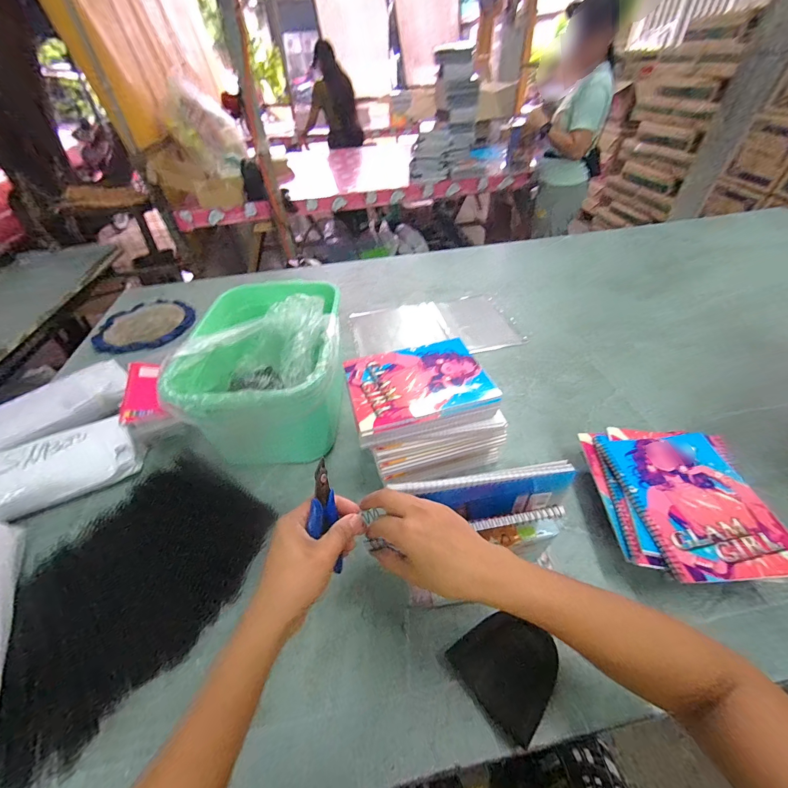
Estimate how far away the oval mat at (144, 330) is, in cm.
95.4
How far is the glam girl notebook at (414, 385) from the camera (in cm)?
50.4
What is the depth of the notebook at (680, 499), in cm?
45.5
